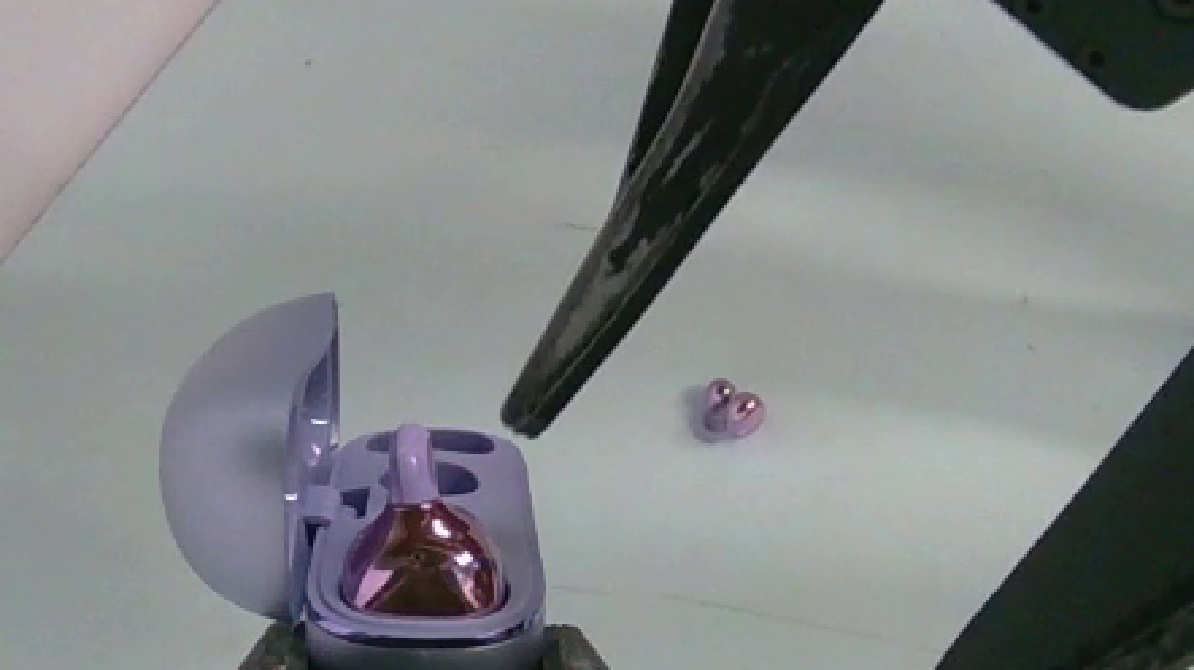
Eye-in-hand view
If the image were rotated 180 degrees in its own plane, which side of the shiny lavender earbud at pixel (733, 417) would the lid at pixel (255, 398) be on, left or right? right
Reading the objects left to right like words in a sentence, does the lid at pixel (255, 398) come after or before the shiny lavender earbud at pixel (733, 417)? before
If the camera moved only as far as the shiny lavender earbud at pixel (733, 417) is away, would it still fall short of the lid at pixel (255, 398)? no
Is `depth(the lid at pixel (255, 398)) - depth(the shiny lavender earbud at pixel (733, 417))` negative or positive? negative
